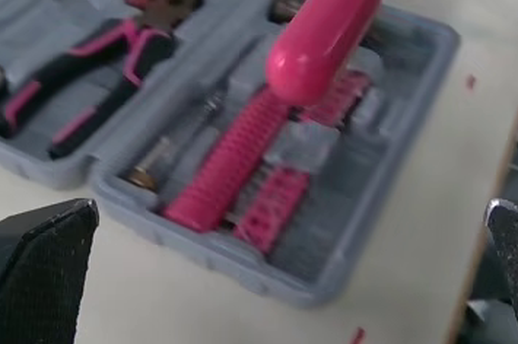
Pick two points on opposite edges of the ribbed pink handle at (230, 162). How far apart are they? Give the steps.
Physical size ~ 2.1 cm
Endpoints: (213, 149), (248, 176)
Size in pixels = sqrt((248 - 213)**2 + (176 - 149)**2) = 44 px
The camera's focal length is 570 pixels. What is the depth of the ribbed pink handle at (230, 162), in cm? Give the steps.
Distance = focal length * physical size / size in pixels = 570 * 2.1 / 44 = 27.2 cm
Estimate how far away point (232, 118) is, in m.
0.282
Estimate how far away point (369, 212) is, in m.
0.244
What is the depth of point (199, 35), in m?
0.317
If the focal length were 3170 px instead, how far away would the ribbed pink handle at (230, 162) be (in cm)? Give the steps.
Distance = focal length * physical size / size in pixels = 3170 * 2.1 / 44 = 151.3 cm
